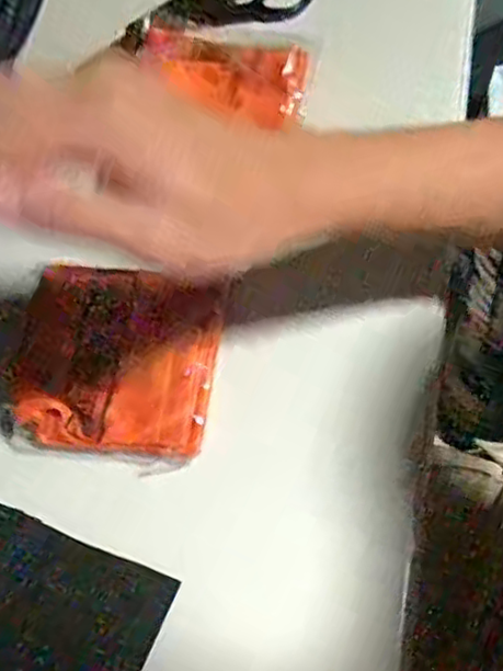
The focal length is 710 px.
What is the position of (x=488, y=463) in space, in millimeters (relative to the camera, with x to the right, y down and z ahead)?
(203, 110, 583)

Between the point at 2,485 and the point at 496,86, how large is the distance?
0.718 meters

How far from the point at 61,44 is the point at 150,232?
441 mm

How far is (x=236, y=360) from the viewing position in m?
0.442

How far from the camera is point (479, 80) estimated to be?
90.3 cm

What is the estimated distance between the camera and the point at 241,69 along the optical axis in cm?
52.0

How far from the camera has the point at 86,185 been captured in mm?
282

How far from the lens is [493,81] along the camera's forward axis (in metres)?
0.858

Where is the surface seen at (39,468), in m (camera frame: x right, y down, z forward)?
(-0.125, 0.082, 0.434)

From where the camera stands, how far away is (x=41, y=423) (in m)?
0.431

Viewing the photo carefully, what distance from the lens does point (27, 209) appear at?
0.282m

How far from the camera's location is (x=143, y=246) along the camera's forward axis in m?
0.289

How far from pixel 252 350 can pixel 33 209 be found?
189mm

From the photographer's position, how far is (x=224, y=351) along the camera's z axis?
17.40 inches

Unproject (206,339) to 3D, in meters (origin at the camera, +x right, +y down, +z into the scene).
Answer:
(-0.026, 0.005, 0.443)
